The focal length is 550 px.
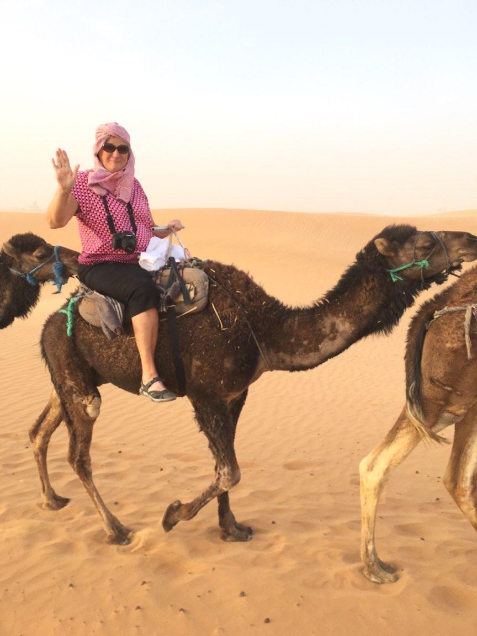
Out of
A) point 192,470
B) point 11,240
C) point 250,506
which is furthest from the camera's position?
point 192,470

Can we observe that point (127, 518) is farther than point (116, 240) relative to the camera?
Yes

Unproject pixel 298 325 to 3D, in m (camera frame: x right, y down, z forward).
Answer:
(0.45, 0.05, 4.03)

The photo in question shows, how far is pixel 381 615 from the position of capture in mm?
3482

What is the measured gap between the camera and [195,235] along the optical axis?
34.8m

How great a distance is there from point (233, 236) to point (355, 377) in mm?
23907

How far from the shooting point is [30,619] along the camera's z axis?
11.7 feet

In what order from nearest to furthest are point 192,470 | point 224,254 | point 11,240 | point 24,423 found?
point 11,240
point 192,470
point 24,423
point 224,254

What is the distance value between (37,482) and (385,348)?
1115cm

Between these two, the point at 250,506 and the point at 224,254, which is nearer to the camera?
the point at 250,506

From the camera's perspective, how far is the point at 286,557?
169 inches

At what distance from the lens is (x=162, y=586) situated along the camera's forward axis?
3.88 meters

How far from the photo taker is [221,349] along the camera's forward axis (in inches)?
159

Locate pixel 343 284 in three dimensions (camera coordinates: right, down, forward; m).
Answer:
(0.76, -0.25, 3.96)

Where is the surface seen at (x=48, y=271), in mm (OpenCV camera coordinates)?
(-1636, -398, 4715)

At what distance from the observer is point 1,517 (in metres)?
5.28

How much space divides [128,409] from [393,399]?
4896 mm

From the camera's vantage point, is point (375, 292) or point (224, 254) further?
point (224, 254)

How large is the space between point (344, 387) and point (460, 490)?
741cm

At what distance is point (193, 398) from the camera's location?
4.23 meters

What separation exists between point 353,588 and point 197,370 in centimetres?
187

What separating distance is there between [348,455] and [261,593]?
12.4ft

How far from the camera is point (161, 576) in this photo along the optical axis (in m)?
4.04
